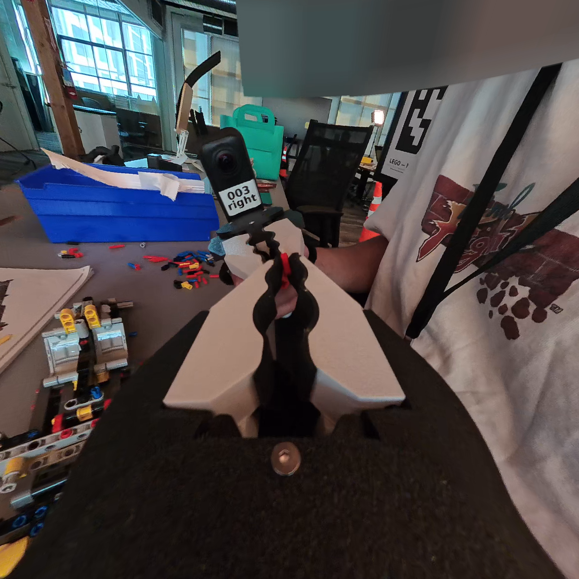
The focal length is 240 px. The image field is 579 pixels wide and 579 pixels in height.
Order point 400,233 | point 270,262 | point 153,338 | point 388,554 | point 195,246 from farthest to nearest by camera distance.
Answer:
point 195,246 → point 400,233 → point 153,338 → point 270,262 → point 388,554

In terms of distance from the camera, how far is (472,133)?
0.237 metres

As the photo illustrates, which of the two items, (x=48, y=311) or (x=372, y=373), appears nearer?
(x=372, y=373)

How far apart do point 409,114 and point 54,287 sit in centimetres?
83.7

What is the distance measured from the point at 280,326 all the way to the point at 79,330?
19.7cm

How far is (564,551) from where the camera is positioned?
0.455ft

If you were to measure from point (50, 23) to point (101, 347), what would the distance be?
493.2 cm

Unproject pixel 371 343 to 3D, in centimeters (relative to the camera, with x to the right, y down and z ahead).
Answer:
(2.8, 1.8, 8.2)

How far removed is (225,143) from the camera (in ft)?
0.725

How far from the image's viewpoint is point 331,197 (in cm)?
123.1

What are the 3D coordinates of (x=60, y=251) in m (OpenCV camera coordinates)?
(-0.379, -0.063, 0.402)

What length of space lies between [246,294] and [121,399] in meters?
0.055

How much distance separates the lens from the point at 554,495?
14.5 centimetres

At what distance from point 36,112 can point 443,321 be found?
7.062m

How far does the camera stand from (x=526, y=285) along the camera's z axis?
172 mm

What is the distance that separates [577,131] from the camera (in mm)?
160

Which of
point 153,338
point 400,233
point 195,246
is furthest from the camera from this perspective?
point 195,246

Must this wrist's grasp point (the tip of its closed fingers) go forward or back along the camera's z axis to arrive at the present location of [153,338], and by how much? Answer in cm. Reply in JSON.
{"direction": "forward", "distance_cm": 12.5}

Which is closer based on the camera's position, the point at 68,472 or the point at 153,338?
the point at 68,472

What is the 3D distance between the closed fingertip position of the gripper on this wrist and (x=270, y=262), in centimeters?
2.7

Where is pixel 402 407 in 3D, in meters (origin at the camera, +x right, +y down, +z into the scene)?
(0.030, 0.031, 0.064)

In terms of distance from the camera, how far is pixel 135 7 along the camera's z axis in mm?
4381

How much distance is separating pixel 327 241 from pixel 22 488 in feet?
3.714

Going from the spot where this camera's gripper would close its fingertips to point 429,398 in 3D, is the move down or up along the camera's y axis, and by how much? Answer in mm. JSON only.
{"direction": "down", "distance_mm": 44}

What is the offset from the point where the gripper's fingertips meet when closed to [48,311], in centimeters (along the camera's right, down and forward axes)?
(-28.3, 4.0, 13.3)

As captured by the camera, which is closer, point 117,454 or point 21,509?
point 117,454

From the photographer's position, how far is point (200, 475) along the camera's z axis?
47 mm
